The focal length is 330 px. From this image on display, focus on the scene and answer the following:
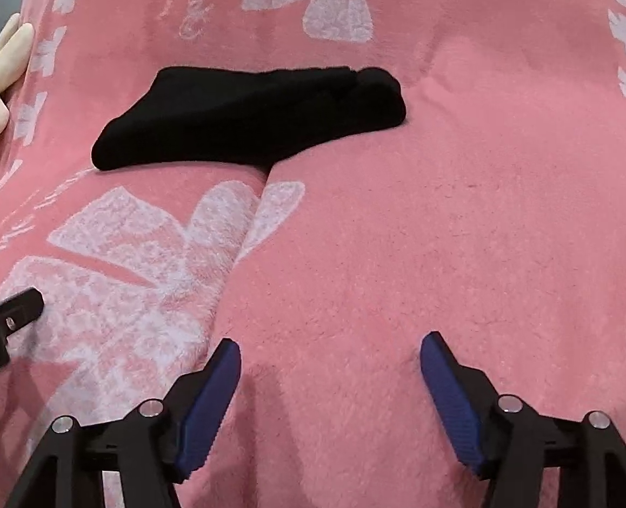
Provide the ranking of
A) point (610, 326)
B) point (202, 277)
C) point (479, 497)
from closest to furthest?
point (479, 497)
point (610, 326)
point (202, 277)

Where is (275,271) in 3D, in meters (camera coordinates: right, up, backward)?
(-0.020, -0.010, -0.180)

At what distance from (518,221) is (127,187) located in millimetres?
307

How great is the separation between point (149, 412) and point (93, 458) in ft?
0.071

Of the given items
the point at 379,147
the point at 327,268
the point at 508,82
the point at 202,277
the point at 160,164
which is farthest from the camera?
the point at 508,82

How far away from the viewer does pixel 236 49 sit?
429mm

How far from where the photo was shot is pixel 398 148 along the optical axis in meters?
0.246

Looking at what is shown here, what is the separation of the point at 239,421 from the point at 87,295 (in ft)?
0.409

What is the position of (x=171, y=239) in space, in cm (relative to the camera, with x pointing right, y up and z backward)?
(-9.6, 1.0, -21.4)

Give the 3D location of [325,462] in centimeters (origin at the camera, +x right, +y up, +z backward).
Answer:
(0.3, -7.1, -9.8)

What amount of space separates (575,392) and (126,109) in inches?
24.00

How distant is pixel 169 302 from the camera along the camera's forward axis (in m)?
0.174

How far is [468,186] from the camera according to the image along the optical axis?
0.190 meters

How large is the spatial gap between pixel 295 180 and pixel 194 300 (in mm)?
125

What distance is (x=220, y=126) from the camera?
28.7cm

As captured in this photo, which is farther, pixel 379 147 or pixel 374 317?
pixel 379 147

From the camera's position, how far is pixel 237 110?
28.0 cm

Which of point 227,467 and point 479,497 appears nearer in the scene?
point 479,497

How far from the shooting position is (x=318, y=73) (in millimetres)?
285

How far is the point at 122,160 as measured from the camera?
302 mm

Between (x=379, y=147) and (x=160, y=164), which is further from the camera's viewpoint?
(x=160, y=164)

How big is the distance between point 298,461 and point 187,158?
29.0cm

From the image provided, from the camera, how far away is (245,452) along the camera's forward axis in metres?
0.106
